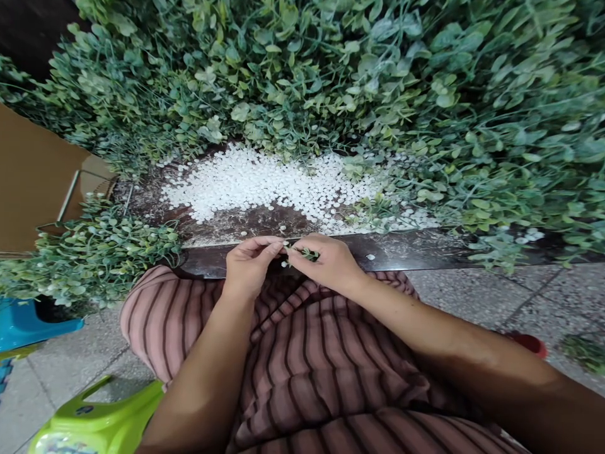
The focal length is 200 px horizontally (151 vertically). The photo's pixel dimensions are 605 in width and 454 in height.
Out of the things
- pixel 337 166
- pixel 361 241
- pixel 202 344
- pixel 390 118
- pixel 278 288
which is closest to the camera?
pixel 202 344

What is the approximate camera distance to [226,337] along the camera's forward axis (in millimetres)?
210

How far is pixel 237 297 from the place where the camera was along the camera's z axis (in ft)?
0.74

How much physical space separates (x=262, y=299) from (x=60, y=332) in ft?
3.60

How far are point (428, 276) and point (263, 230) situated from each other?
0.53 metres

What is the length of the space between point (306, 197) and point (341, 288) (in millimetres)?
185

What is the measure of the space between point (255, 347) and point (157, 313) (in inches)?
5.83

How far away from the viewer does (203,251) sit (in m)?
0.33

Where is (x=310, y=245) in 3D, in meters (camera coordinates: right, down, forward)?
(0.008, 0.030, 0.248)

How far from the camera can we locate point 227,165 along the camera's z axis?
0.36 metres

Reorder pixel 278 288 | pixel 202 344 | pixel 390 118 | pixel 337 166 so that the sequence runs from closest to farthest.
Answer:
pixel 202 344
pixel 390 118
pixel 337 166
pixel 278 288

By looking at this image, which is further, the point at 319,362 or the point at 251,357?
the point at 251,357

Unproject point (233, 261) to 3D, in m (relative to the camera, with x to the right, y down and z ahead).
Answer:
(-0.090, 0.058, 0.246)

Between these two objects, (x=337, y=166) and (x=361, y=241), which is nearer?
(x=361, y=241)

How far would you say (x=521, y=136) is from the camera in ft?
0.67

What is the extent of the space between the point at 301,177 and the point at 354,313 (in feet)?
1.00

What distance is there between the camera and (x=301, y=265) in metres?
0.24

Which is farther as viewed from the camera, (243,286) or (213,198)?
(213,198)

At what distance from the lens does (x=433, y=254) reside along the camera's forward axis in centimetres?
29.0

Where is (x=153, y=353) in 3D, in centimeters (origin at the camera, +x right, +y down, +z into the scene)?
(-19.4, 21.8, 23.1)

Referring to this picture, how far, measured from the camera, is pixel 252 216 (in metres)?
0.34

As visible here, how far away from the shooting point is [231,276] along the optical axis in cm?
23.9

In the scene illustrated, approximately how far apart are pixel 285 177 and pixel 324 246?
178 mm
